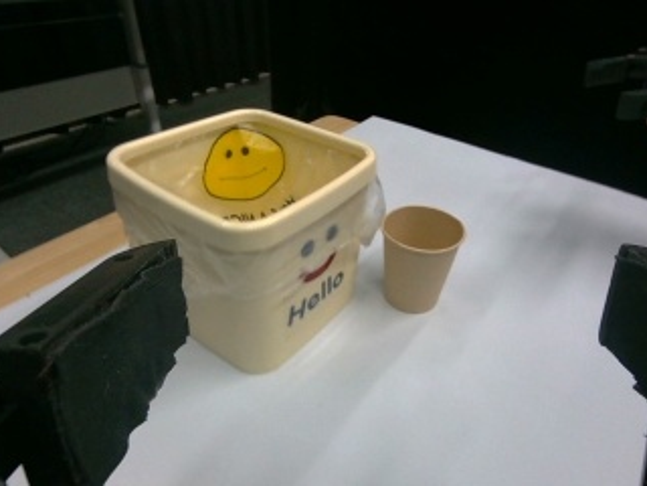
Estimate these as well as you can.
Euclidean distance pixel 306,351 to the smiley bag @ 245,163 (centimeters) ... 18.5
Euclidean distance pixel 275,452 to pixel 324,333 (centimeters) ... 11.4
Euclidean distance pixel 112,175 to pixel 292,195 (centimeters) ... 16.4
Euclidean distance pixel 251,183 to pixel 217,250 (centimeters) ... 16.5
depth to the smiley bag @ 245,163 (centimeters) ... 42.5
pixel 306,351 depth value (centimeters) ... 37.7
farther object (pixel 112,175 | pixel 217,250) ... pixel 112,175
